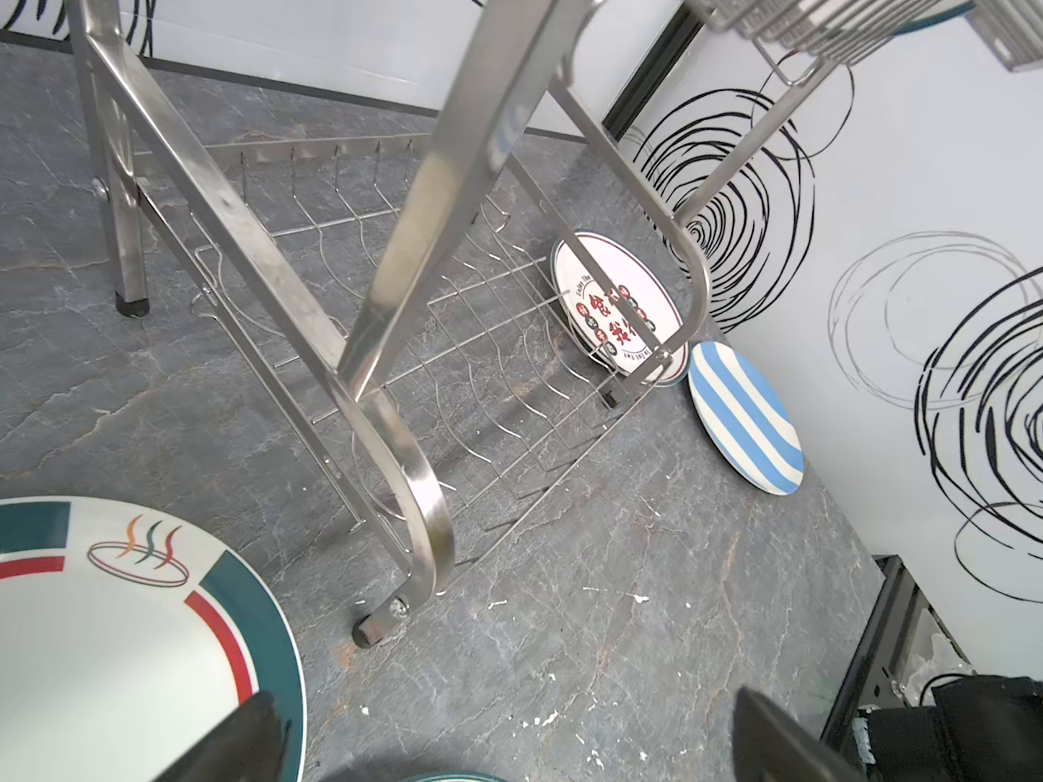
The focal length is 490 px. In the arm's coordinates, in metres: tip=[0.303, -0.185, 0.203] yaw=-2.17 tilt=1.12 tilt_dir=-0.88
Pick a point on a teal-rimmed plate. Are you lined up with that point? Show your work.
Teal-rimmed plate: pixel (10, 671)
Going straight down, the gripper lands at: (304, 752)
Offset right in the image ~ -0.121 m
Offset up in the image ~ 0.025 m
Image right, in the arm's axes = (cos(yaw), sin(yaw)) = (cos(-2.17), sin(-2.17)) = (-0.564, -0.826)
Image up, in the arm's axes = (-sin(yaw), cos(yaw)) = (0.826, -0.564)
Move = offset right * image right + offset up * image up = -0.121 * (-0.564, -0.826) + 0.025 * (0.826, -0.564) = (0.089, 0.086) m
Goal = tip + move = (0.303, -0.185) + (0.089, 0.086) = (0.392, -0.099) m
Length of the move = sqrt(0.089**2 + 0.086**2) = 0.124 m
Lined up (within 0.02 m)? 0.124 >= 0.02, so no
